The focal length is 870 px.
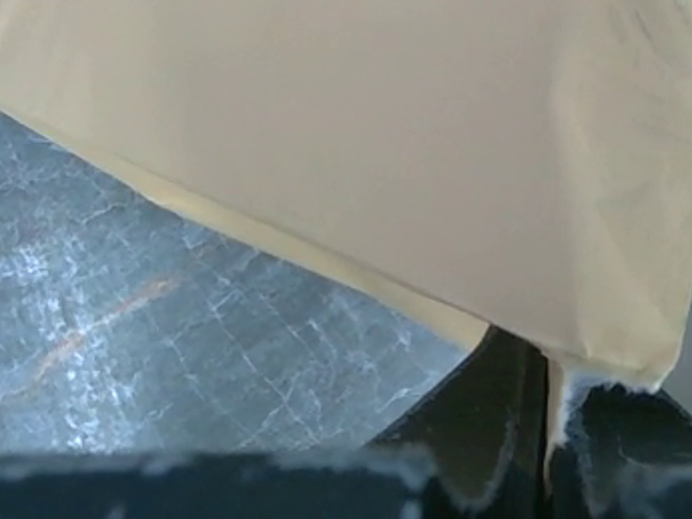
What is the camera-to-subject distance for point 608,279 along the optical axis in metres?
0.10

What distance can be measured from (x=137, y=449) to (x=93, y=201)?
9.0 centimetres

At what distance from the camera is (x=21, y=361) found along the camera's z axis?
13.11 inches

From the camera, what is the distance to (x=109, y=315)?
0.34 meters

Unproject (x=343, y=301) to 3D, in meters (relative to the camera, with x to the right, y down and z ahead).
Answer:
(0.001, 0.016, 0.349)

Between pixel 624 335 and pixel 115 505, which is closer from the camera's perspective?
pixel 115 505

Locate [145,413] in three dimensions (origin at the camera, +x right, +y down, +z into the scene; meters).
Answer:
(-0.068, 0.054, 0.341)

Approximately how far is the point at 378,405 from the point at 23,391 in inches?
4.81

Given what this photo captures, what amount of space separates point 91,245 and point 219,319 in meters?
0.05

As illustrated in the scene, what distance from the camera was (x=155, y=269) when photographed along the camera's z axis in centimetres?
33.7

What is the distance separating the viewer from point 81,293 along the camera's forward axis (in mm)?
334

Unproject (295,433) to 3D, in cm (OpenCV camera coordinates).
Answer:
(-1.7, 6.6, 35.0)

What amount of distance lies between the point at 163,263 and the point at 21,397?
6.3 cm

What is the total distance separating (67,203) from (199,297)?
2.17 inches

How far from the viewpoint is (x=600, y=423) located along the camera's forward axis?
82 mm

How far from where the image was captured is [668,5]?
9.5 centimetres

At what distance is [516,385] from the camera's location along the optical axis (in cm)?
9.5

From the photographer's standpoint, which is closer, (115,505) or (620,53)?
(115,505)

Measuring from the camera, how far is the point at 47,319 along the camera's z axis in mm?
333

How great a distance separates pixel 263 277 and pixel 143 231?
0.147ft
